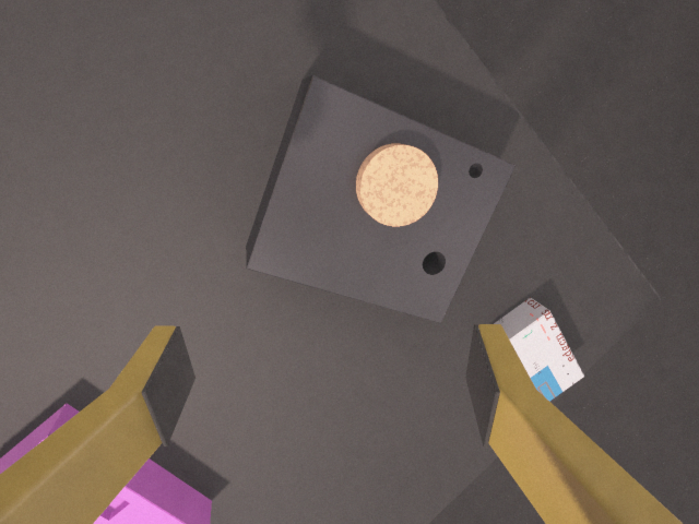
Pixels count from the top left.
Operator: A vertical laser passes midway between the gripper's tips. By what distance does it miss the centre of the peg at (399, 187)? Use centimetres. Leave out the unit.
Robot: 5.4
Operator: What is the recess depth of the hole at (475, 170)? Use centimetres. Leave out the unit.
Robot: 0.6
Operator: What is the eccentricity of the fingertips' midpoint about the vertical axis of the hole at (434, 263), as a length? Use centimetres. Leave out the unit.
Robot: 7.0
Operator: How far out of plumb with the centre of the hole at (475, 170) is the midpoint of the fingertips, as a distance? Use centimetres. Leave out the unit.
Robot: 9.1
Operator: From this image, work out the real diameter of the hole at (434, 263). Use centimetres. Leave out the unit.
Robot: 1.2
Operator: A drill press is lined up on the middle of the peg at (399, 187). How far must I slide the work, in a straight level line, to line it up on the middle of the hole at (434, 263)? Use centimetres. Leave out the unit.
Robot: 4.5
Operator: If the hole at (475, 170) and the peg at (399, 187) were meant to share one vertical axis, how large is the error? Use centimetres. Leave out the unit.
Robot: 4.0
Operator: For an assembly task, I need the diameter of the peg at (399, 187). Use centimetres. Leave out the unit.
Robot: 3.5
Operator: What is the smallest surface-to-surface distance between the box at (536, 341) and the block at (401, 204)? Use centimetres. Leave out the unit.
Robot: 5.2
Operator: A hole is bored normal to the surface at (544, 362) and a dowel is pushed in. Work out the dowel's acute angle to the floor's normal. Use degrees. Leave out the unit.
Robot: 0
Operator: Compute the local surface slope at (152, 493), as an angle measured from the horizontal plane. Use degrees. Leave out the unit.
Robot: 90
